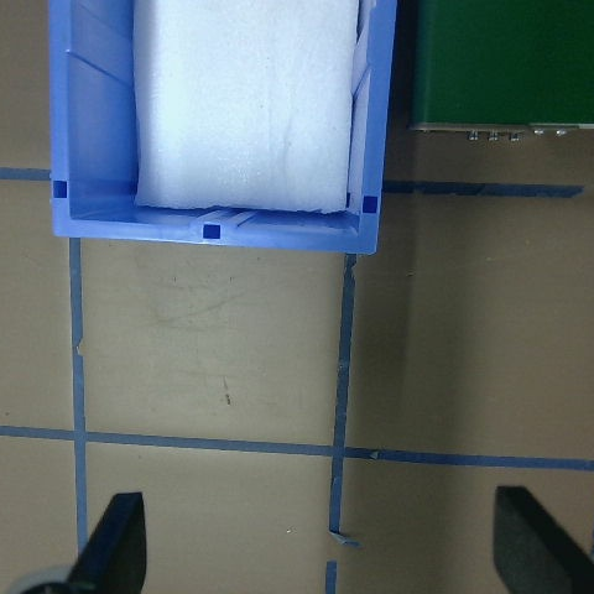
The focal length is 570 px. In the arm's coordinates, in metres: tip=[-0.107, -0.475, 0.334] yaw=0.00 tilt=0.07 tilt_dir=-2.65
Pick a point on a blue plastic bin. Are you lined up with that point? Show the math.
Blue plastic bin: pixel (92, 95)
Going straight down, the gripper lands at: (311, 308)
Error right in the image ≈ -0.140 m
Error up in the image ≈ 0.161 m
Image right, in the arm's axes = (cos(yaw), sin(yaw)) = (cos(0.00), sin(0.00)) = (1.000, 0.000)
Image up, in the arm's axes = (-sin(yaw), cos(yaw)) = (0.000, 1.000)
Move = error right · image right + error up · image up = -0.140 · (1.000, 0.000) + 0.161 · (0.000, 1.000) = (-0.140, 0.161) m
Target = tip + move = (-0.107, -0.475) + (-0.140, 0.161) = (-0.247, -0.314) m
Length of the move = √((-0.140)² + 0.161²) = 0.213 m
Lined up (within 0.02 m)? 0.213 ≥ 0.02, so no
